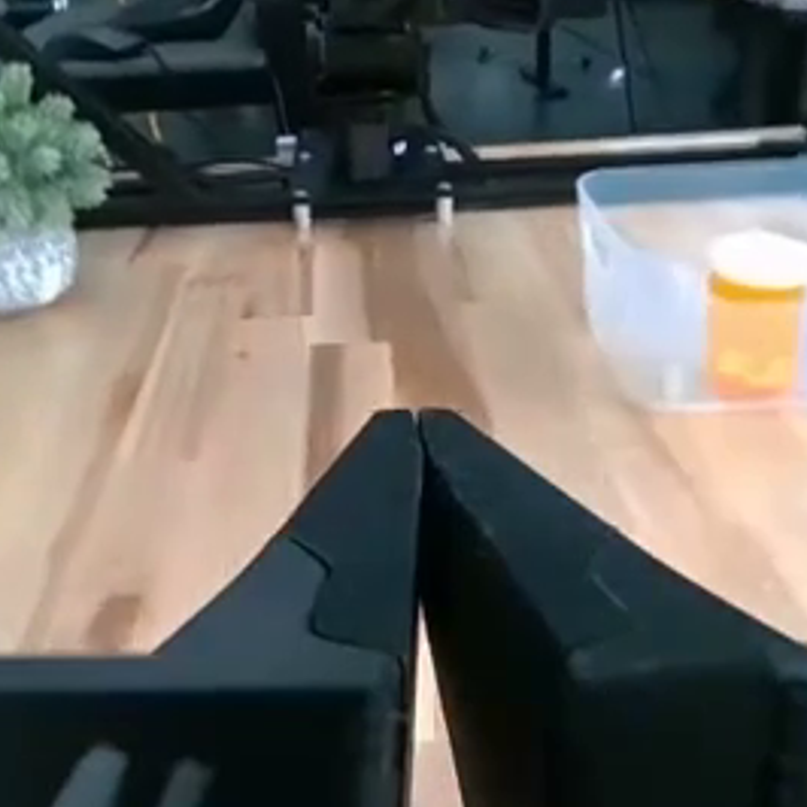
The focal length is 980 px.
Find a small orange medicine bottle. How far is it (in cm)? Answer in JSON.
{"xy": [759, 262], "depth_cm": 44.0}
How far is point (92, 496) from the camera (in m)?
0.42
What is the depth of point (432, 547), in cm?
8.6
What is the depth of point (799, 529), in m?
0.37
